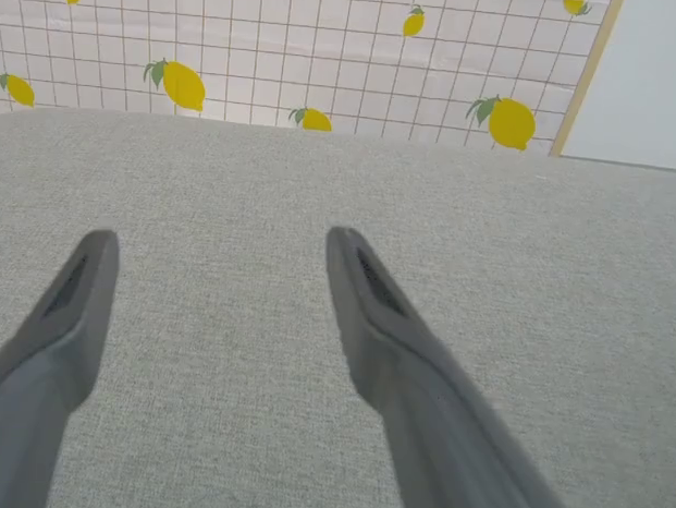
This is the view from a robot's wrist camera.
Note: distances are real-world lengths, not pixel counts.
1. Let me check the distance from the spot at [296, 343] to the spot at [585, 191]. Roughly is fine. Tell me briefly.
Estimated: 29 centimetres.
2. Determine the distance from the spot at [167, 144] to the spot at [286, 319]. Roughly is fine. Tell me briefly.
Looks like 22 centimetres.
3. Judging from the image, how far is the spot at [184, 88] from the spot at [478, 243]? Roughly is fine. Answer in a sentence.
They're about 77 centimetres apart.
4. How much extra distance from the camera does the spot at [287, 50] have compared with the spot at [167, 144]? Roughly is fine. Tell me briefly.
by 51 centimetres
5. Between the spot at [184, 88] and the spot at [478, 243], which is at greater depth? Answer in a sentence.
That's the spot at [184, 88].
